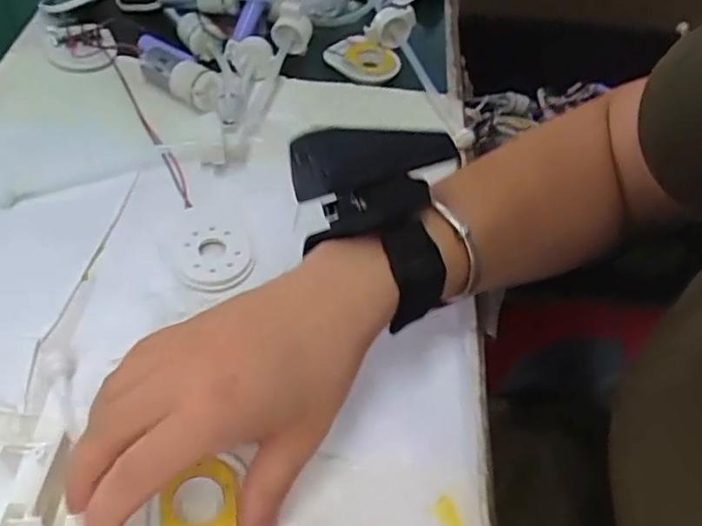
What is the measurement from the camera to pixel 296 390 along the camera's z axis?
24.5 cm

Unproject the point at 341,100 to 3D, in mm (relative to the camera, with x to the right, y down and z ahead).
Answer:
(-8, -123, 463)

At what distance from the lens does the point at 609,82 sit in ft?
2.703

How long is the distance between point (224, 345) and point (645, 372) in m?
0.164

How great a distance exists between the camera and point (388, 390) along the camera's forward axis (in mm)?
313

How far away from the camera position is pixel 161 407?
0.766 ft

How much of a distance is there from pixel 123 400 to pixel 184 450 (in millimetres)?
38

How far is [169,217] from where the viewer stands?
36.7 cm

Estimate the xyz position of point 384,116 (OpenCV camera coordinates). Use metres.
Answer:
(0.026, -0.113, 0.474)

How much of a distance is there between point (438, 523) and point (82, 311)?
20.9 centimetres

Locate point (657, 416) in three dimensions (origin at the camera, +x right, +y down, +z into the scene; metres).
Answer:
(0.112, 0.056, 0.224)

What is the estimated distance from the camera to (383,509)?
0.272 m

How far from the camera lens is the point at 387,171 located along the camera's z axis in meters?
0.255

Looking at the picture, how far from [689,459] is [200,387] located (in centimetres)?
17.5

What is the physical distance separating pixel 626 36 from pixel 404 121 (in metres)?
0.507

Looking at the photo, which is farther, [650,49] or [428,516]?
[650,49]

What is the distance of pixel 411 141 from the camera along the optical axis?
0.866 feet

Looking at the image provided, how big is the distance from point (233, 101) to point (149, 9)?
0.171 m

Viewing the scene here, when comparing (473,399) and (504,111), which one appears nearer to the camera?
(473,399)

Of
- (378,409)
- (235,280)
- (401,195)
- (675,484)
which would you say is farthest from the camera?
(235,280)

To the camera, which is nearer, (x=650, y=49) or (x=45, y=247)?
(x=45, y=247)

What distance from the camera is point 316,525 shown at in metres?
0.264

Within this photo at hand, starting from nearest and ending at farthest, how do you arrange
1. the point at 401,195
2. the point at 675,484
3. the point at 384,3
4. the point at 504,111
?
the point at 675,484 < the point at 401,195 < the point at 384,3 < the point at 504,111
